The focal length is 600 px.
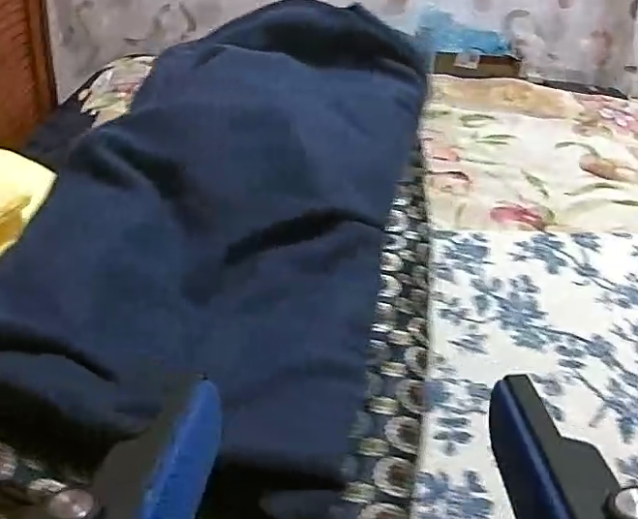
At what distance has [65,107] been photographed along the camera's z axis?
1138 mm

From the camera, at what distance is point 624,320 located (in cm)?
32.9

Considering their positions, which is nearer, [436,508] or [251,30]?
[436,508]

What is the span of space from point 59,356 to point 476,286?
25.3 centimetres

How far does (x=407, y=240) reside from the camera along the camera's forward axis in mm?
295

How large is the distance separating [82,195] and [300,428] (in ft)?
0.43

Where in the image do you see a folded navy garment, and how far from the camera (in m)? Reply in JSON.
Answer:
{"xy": [219, 212], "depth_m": 0.232}

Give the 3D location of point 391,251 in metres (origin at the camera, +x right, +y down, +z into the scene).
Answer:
(0.034, -0.004, 0.283)

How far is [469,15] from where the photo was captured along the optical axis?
1.88 m

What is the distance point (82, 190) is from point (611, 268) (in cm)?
32.7

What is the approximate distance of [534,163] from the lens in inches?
43.43

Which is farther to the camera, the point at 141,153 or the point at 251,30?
the point at 251,30

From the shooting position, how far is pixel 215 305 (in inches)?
8.30

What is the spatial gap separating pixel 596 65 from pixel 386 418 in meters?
2.13

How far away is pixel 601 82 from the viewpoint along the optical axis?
196.6cm

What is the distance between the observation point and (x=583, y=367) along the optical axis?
0.971 feet

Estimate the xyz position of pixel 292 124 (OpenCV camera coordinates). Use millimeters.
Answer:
(-12, -58, 255)

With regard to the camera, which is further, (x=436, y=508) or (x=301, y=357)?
(x=436, y=508)
